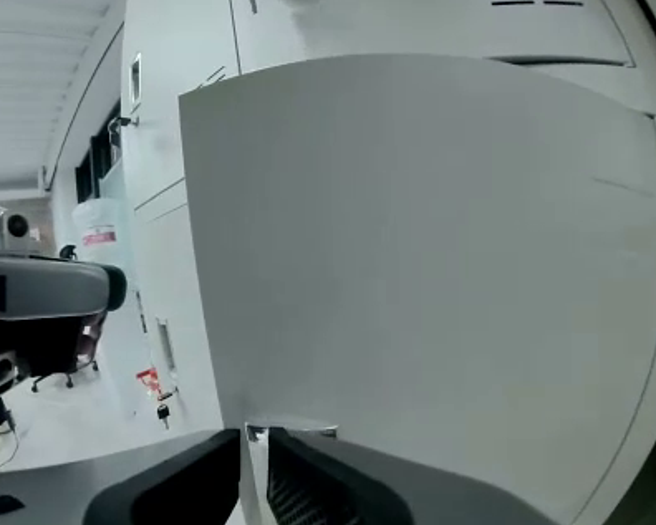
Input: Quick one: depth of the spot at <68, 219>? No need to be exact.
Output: That's 2.27m.
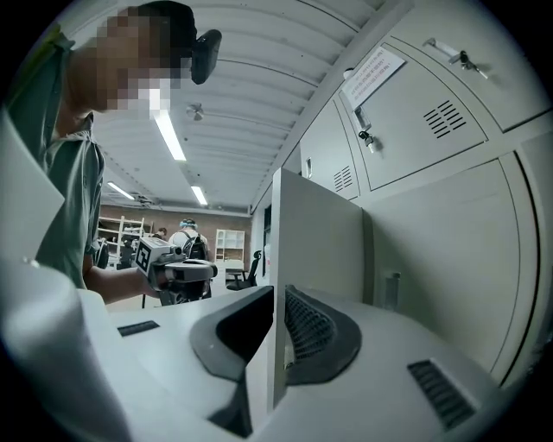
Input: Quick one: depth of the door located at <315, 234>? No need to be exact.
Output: That's 0.16m.
